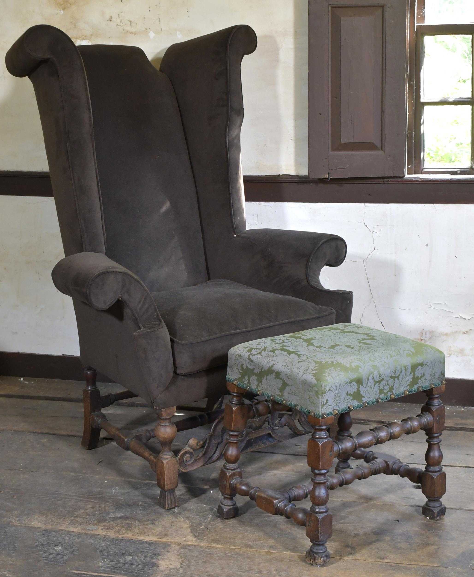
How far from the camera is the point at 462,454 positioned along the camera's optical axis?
1984mm

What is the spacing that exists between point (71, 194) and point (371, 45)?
4.32 feet

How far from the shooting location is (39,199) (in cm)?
269

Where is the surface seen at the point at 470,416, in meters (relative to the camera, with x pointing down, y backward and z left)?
(0.49, -2.33, -0.90)

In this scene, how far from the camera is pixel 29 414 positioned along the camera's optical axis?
239 centimetres

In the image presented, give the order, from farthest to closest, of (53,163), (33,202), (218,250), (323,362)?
(33,202) > (218,250) > (53,163) > (323,362)

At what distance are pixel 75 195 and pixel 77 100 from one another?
0.29 metres

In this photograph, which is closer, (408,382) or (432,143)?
(408,382)

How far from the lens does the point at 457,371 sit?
8.14 ft

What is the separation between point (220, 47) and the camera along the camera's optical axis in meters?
2.12

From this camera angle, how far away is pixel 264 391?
147 cm

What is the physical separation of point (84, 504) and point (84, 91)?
1217mm

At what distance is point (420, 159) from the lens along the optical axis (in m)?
2.52

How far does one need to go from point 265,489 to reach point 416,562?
1.37 ft

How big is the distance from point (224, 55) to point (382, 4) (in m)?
0.69

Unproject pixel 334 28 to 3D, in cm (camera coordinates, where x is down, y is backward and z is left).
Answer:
(-101, -235, -38)

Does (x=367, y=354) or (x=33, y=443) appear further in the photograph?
(x=33, y=443)

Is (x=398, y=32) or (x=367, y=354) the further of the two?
(x=398, y=32)

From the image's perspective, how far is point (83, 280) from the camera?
5.06 ft

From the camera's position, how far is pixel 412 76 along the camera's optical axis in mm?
2477

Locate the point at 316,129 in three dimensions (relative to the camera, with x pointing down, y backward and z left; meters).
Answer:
(-0.64, -2.42, -0.32)

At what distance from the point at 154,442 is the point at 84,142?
104cm

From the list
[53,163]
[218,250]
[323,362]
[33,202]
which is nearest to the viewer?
[323,362]
